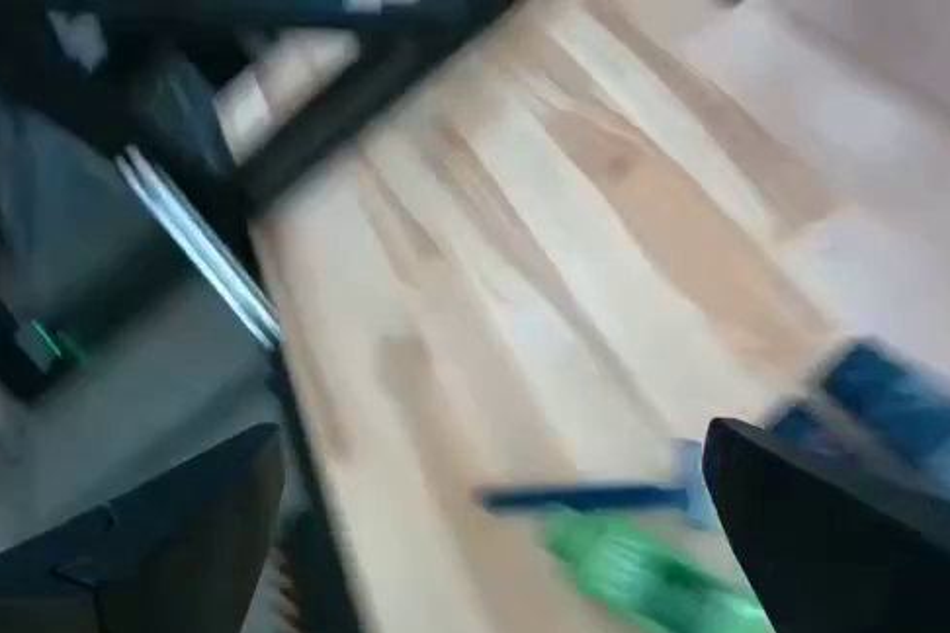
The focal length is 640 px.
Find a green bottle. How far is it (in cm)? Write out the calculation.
Pixel: (706, 618)
Edges: (634, 623), (681, 555)
Apparent size = sqrt((681 - 634)^2 + (623 - 555)^2) = 83 px
Physical size: about 3.3 cm
Distance = focal length * physical size / apparent size = 640 * 3.3 / 83 = 25.4 cm
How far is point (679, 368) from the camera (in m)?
0.308
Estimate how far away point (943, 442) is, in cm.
22.9
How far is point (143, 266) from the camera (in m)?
0.558
